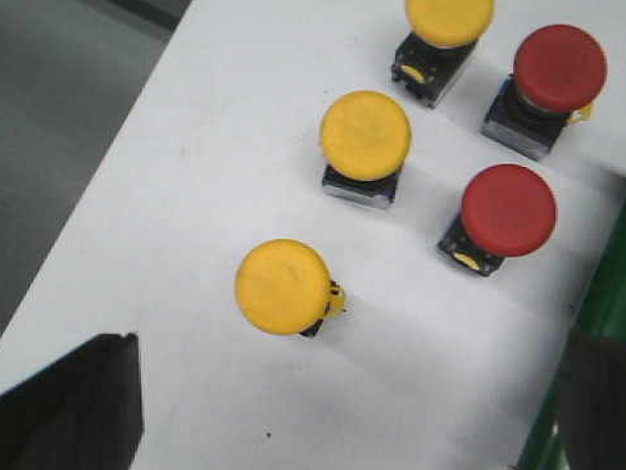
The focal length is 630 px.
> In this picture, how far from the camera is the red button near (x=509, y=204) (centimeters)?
approximately 25.3 cm
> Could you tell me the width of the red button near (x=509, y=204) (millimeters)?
approximately 37 mm
